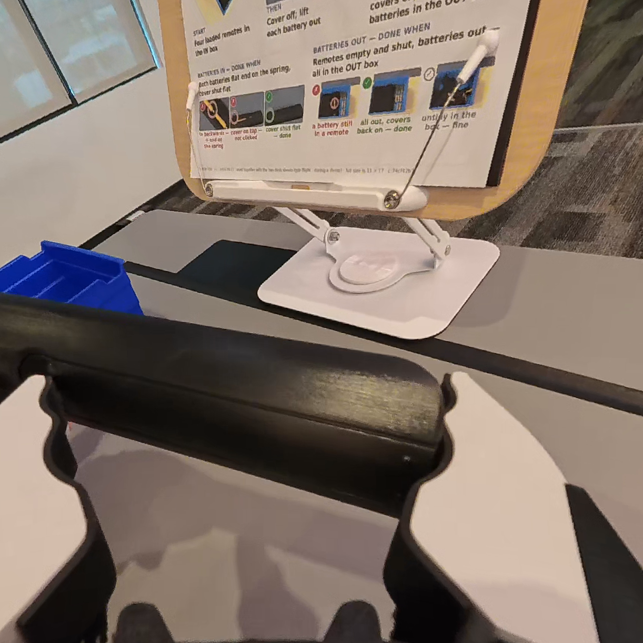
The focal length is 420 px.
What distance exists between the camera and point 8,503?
65 mm

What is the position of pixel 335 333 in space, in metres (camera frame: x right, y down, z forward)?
(0.008, 0.016, 0.432)

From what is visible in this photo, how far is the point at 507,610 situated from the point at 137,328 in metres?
0.111

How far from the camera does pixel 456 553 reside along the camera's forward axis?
0.068 m

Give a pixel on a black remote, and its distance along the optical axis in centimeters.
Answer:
(214, 395), 10.8 centimeters

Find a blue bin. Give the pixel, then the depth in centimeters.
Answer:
(61, 281), 55.4 centimeters

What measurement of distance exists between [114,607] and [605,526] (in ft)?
0.972

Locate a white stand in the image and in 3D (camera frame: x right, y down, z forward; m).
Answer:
[378,281], at (0.052, -0.037, 0.470)

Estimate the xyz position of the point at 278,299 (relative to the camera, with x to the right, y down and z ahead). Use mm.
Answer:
(-55, -21, 489)

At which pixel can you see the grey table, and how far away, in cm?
(596, 313), 38.9 cm

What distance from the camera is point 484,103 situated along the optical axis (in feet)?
0.923

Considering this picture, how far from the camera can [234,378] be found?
11.0cm

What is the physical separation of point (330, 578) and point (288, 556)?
3.1 cm

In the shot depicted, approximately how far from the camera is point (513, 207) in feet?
6.657

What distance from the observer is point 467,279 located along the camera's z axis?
453mm

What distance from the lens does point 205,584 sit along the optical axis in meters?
0.250

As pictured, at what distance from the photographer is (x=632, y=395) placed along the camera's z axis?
1.053 ft

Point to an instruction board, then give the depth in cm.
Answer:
(351, 40), 31.8 cm
